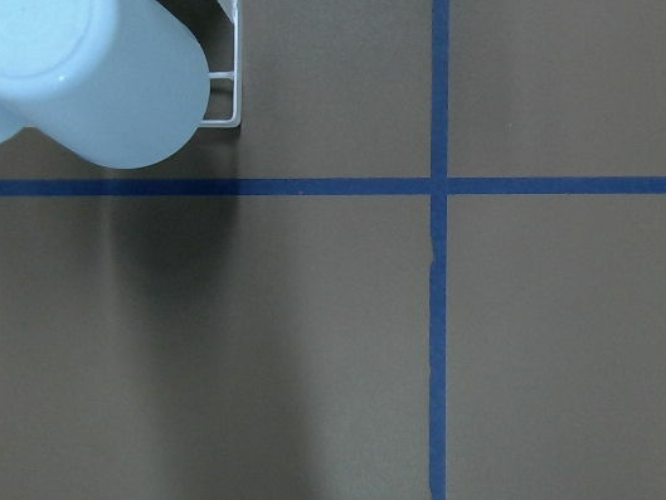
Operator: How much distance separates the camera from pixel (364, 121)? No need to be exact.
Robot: 34 centimeters.
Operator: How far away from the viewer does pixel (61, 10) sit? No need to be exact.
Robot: 18 centimeters.
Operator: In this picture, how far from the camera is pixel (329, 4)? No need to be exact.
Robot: 34 centimeters.
